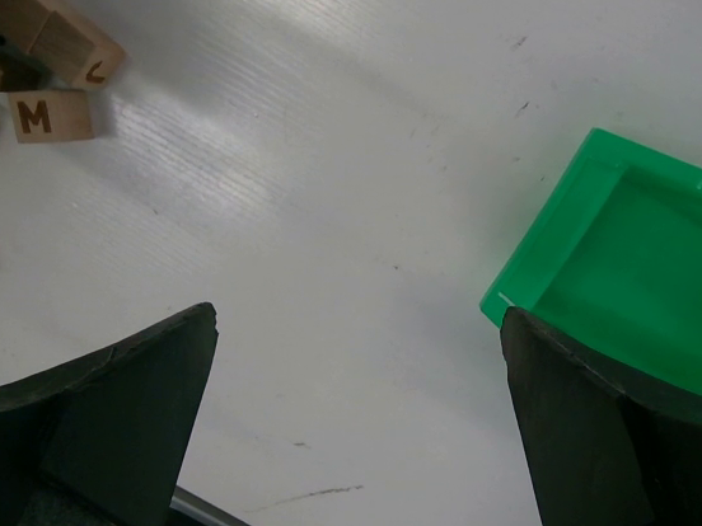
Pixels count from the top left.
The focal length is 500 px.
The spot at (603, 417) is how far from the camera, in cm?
About 8.0 centimeters.
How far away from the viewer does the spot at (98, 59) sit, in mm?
About 289 millimeters.
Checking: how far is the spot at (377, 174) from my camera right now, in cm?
About 30.9 centimeters.
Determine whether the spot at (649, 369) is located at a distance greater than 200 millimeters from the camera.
Yes.
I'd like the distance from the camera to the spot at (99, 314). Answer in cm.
About 36.6 centimeters.
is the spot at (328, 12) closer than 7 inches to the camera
No.
